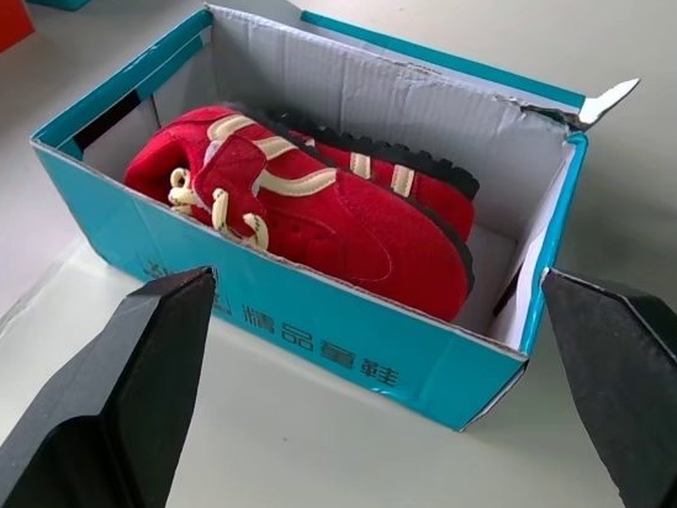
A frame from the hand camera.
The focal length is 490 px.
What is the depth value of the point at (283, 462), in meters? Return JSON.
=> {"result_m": 0.219}
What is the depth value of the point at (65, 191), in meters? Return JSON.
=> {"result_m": 0.226}
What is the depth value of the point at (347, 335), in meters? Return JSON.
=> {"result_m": 0.204}
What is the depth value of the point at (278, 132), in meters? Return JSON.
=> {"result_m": 0.241}
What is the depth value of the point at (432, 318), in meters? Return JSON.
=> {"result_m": 0.166}
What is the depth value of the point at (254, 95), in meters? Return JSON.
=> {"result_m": 0.305}
